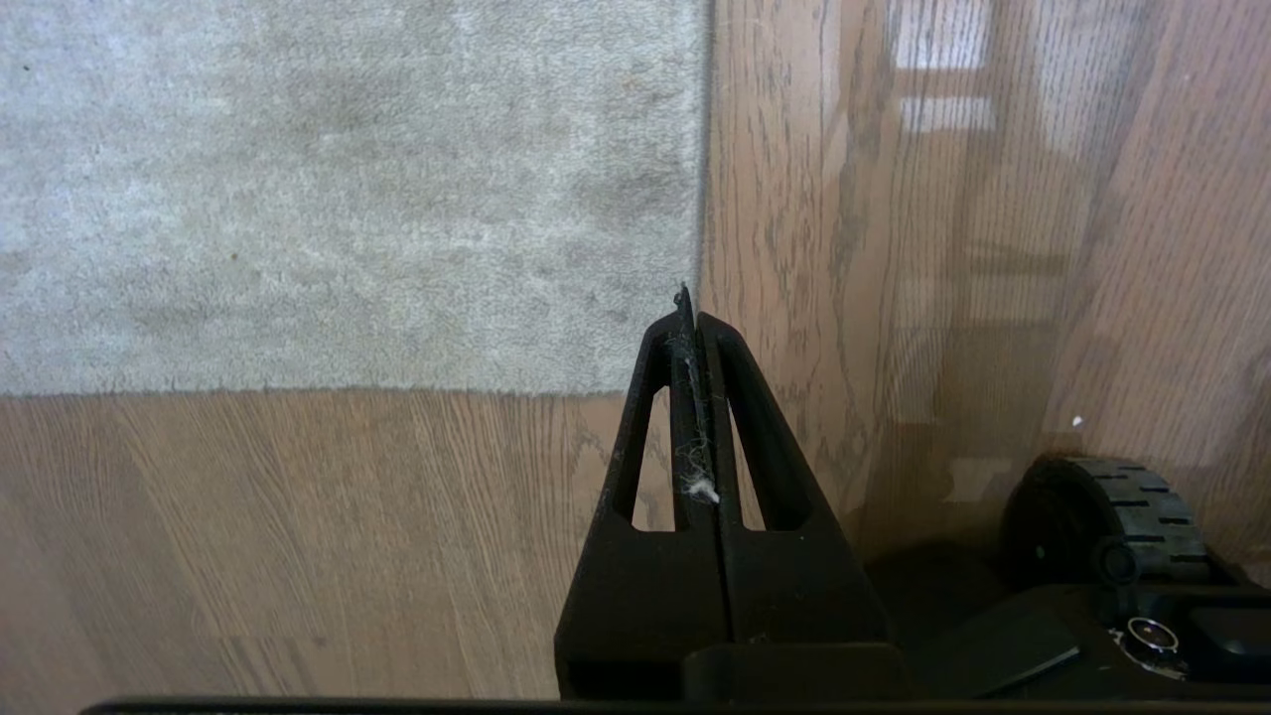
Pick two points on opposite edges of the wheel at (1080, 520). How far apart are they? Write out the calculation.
Real span ~ 13.4 cm
Opposite edges: (1002, 523), (1192, 518)
Apparent span = sqrt((1192 - 1002)**2 + (523 - 518)**2) = 190 px
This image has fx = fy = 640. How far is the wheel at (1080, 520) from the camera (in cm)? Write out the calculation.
Depth = focal length * real span / apparent span = 640 * 13.4 / 190 = 45.1 cm
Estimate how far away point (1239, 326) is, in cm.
47.6
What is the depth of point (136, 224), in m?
0.46
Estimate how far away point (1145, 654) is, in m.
0.33
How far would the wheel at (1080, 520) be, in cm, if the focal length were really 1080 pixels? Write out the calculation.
Depth = focal length * real span / apparent span = 1080 * 13.4 / 190 = 76.2 cm
